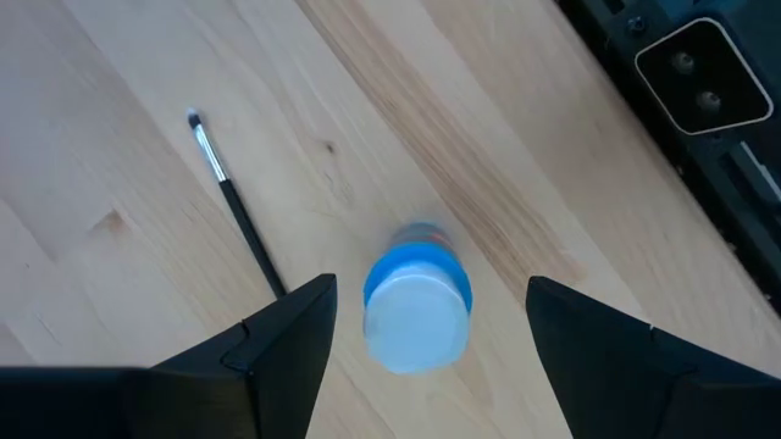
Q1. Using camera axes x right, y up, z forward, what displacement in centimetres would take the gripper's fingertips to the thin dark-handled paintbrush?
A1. (-11.1, 7.1, 8.7)

